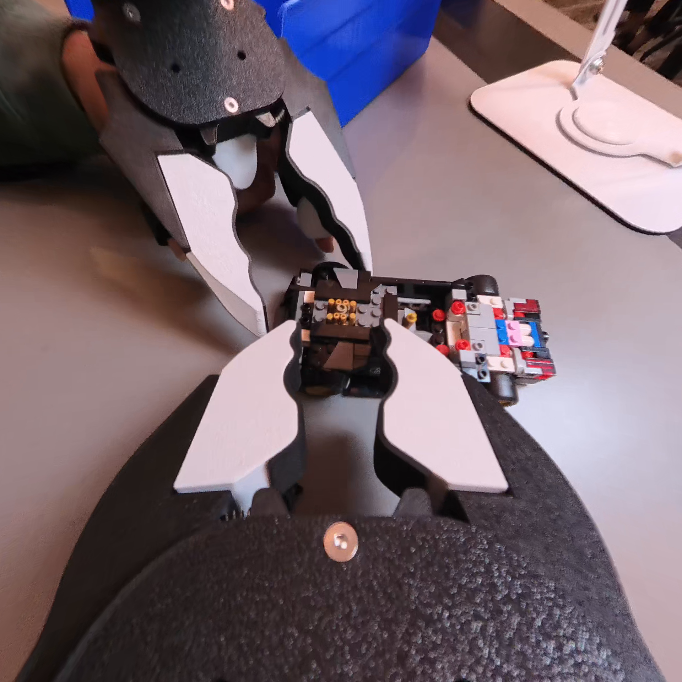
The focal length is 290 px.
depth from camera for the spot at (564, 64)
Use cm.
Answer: Approximately 32.6 cm.
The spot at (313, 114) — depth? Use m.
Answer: Approximately 0.149 m.
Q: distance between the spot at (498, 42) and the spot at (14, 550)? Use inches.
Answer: I get 24.4 in.
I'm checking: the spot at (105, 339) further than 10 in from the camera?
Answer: no
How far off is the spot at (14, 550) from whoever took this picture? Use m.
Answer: It's about 0.136 m away.
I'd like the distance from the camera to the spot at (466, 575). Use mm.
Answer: The spot at (466, 575) sits about 46 mm away.
